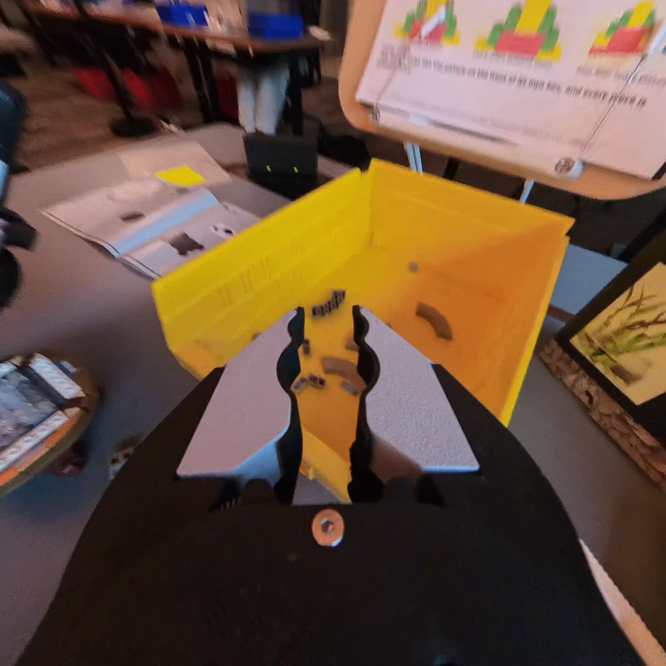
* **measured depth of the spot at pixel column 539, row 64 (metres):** 0.230
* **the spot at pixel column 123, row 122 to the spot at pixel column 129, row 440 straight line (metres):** 3.478
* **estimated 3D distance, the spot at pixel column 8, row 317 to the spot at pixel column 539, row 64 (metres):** 0.550
